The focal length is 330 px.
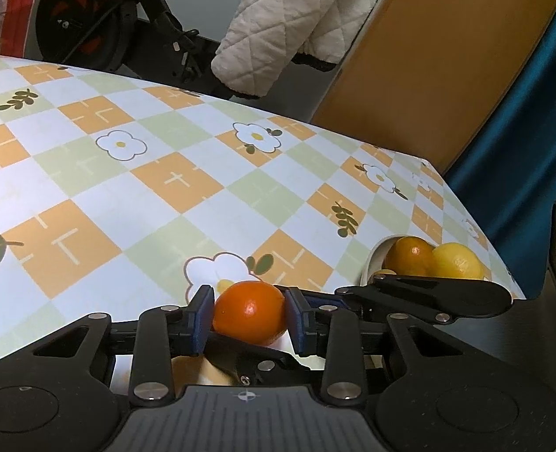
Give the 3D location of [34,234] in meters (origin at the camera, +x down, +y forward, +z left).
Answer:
(0.006, 0.156, 0.144)

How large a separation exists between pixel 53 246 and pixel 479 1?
28.96 inches

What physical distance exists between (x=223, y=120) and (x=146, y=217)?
0.18m

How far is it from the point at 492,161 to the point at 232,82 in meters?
0.62

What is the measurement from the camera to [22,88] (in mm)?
231

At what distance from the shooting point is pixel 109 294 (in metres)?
0.16

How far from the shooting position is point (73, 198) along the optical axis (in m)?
0.19

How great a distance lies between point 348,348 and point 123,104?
31.0 cm

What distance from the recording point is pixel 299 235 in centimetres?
27.4

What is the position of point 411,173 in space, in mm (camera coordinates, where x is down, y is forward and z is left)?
(-86, 519, -227)

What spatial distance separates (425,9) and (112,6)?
89.9 cm

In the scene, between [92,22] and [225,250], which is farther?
[92,22]

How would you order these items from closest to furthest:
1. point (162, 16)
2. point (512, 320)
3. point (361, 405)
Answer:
point (361, 405) < point (512, 320) < point (162, 16)

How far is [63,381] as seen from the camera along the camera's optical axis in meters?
0.06

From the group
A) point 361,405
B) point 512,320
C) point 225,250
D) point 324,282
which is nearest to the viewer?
point 361,405

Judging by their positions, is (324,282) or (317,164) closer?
(324,282)

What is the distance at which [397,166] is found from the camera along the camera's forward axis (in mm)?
509

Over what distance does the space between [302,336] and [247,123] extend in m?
0.31

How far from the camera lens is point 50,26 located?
82.1cm

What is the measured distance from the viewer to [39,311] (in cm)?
13.2

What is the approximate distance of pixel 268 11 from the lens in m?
0.62

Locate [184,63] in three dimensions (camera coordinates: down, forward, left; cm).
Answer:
(-48.1, 86.2, 27.1)

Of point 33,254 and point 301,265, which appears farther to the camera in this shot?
point 301,265
